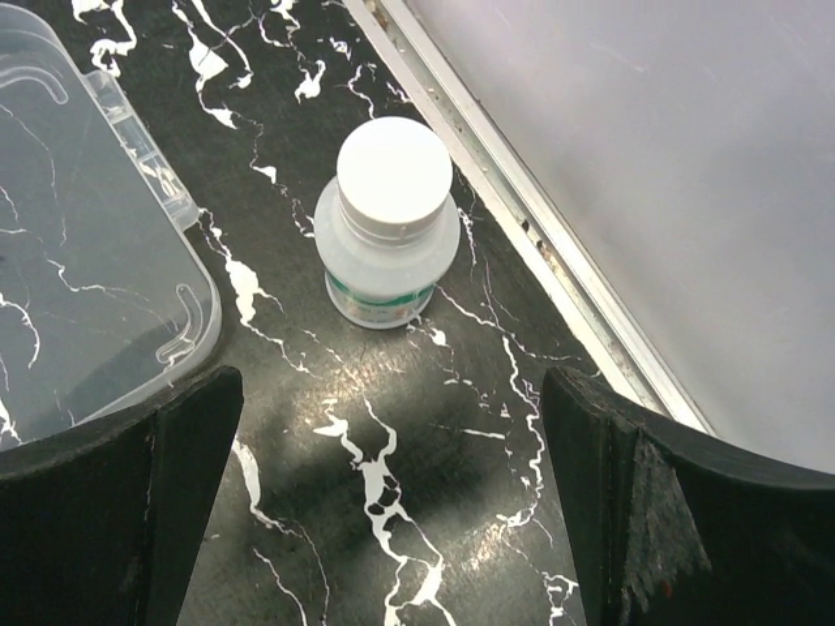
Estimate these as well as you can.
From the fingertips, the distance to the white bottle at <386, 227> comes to 4 cm.
